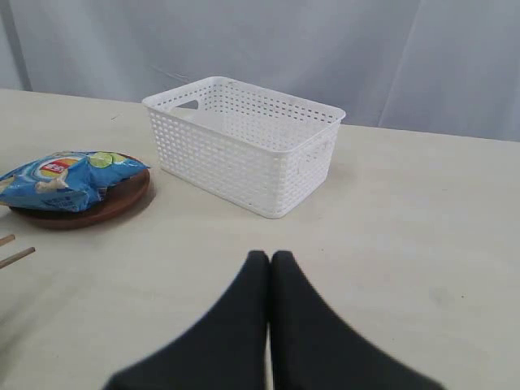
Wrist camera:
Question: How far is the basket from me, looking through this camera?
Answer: 401mm.

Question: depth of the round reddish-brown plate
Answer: 450mm.

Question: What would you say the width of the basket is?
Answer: 228mm.

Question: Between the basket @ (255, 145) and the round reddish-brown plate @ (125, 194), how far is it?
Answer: 162mm.

